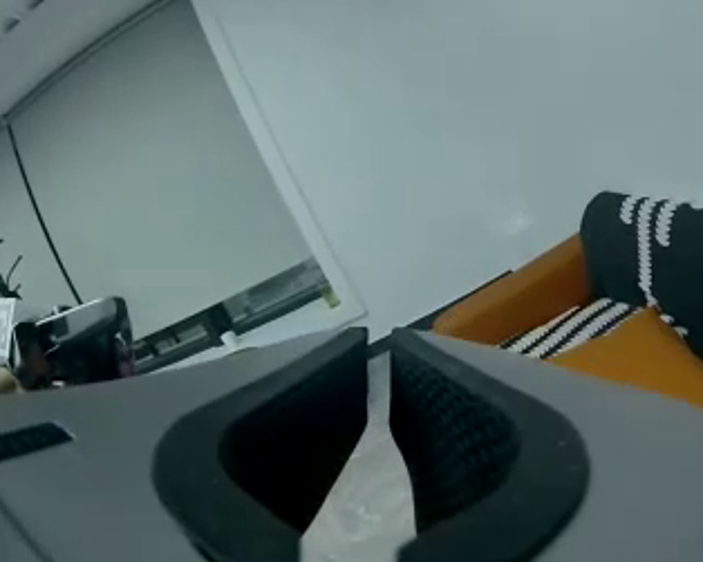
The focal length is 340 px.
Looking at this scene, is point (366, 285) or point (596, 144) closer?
point (596, 144)

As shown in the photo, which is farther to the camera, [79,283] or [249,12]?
[79,283]

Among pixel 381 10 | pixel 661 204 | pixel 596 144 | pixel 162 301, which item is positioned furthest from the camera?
pixel 162 301

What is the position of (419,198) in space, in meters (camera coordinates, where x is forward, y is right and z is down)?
(1.608, 0.335, -0.396)

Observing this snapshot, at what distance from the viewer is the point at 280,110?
4.779 feet

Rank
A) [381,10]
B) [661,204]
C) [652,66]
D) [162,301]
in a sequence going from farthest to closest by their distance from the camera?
[162,301], [381,10], [661,204], [652,66]

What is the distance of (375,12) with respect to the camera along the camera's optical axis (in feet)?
4.17

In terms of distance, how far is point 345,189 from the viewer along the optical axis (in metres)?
1.59

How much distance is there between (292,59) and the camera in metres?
1.36

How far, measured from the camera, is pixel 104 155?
1647 millimetres

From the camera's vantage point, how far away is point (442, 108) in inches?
56.72

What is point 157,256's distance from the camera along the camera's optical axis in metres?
1.84

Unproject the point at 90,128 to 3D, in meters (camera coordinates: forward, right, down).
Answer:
(1.593, -1.555, -0.774)

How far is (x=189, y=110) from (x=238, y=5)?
0.61 meters

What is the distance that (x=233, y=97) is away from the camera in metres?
1.42

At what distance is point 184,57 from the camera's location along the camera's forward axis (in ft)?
4.73

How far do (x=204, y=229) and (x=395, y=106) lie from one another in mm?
1193

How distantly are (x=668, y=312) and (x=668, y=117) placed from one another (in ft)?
1.55

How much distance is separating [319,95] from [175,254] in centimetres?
117.8

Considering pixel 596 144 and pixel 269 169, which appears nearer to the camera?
pixel 596 144

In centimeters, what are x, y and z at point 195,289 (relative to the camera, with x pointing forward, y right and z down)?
(189.9, -87.6, 8.0)

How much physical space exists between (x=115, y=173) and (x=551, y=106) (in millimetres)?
2149

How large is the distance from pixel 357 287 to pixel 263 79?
114.1 centimetres
